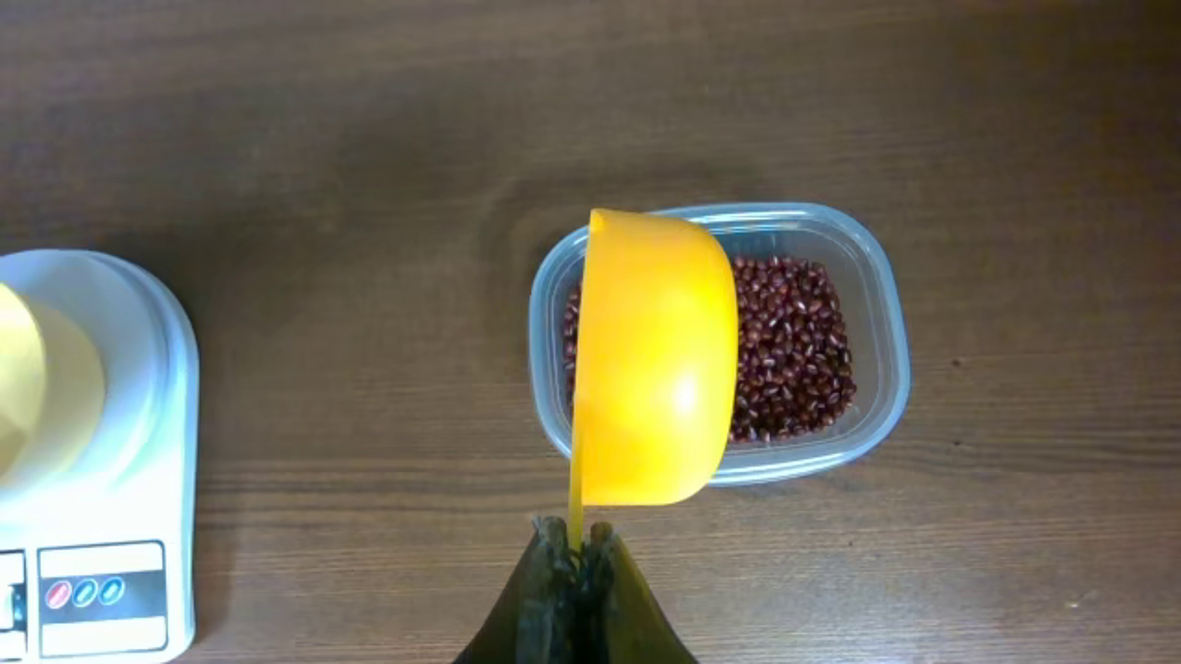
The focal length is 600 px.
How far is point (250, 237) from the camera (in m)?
0.36
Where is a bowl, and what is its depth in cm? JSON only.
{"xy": [809, 231], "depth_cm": 27.2}
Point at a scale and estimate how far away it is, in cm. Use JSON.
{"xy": [96, 522], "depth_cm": 30.7}
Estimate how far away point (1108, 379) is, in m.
0.32
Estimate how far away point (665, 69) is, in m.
0.37
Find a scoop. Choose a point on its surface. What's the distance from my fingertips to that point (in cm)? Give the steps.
Where the fingertips would meet: at (584, 550), depth ≈ 9.5 cm
Scoop: at (657, 316), depth ≈ 9.6 cm
Forward = object depth - fingertip depth = 9.6 - 9.5 = 0.1 cm
Right of the fingertips ≈ 1.2 cm
Down from the fingertips ≈ -3.7 cm
Distance = √(forward² + right² + down²) = √(0.1² + 1.2² + (-3.7)²) = 3.9 cm
